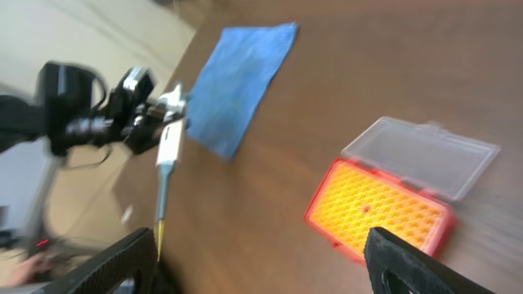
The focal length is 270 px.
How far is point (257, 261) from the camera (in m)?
0.409
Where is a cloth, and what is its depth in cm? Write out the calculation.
Pixel: (251, 50)
Opposite edges: (201, 143), (262, 28)
Size in the image = √((262 − 201)² + (143 − 28)²) = 130 px
True size ≈ 30.6 cm
Distance from the camera = focal length × true size ÷ size in the image = 270 × 30.6 ÷ 130 = 63.6 cm
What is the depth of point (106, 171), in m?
1.492
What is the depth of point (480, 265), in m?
0.244
